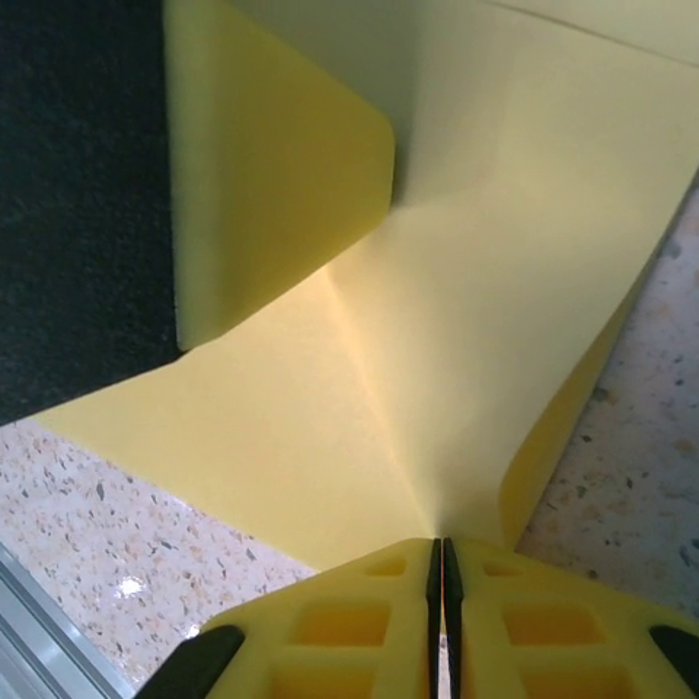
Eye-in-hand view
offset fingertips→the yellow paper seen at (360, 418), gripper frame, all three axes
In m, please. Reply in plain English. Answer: The TCP reaches the yellow paper seen at (360, 418) after a tool-frame translation of 0.014 meters left, 0.020 meters up and 0.014 meters forward.
